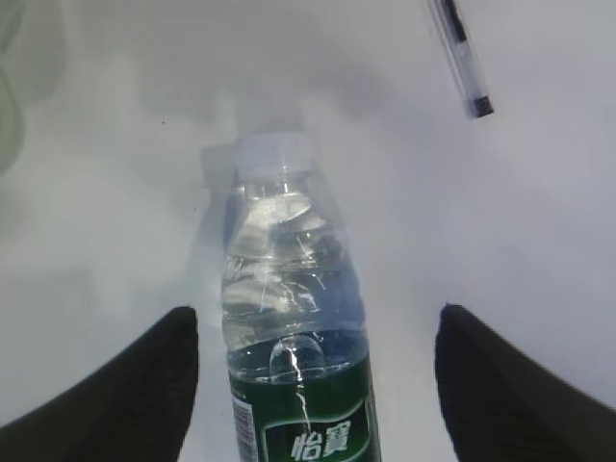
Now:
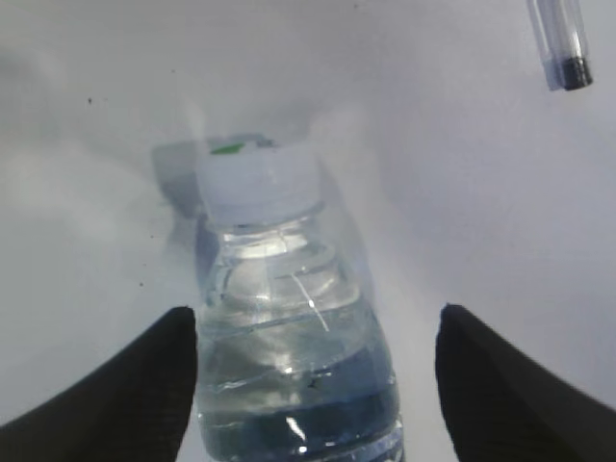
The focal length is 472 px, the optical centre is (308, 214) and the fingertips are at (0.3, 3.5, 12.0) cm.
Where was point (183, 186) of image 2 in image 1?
[219, 174]
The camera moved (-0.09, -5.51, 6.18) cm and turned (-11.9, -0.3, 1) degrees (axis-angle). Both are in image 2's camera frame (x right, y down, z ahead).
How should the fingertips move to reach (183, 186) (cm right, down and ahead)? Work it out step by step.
Match in image 1: (219, 174)
Lens distortion: small
With the camera's turn undone = (219, 174) rotated by (11.9, 0.3, -1) degrees = (216, 74)
Disparity in y = 74 - 186 = -112 px
Pixels from centre = 74 - 214 = -140 px
Depth = (focal length * move down - pixels from centre * move ahead) / disparity = (472 * (-5.51) - (-140) * 6.18) / (-112) = (-2600.72 - (-865.2)) / (-112) = -1735.52 / (-112) = 15.5 cm
Right of the camera = (x - centre x) * depth / focal length = (183 - 308) * 15.5 / 472 = -4.1 cm
Down from the camera = (y - centre y) * depth / focal length = (186 - 214) * 15.5 / 472 = -0.9 cm
Offset = (right, down, depth) - fingertips = (-4.1, -0.9, 15.5) - (0.3, 3.5, 12.0) = (-4.4, -4.4, 3.5) cm
Between the fingers? no
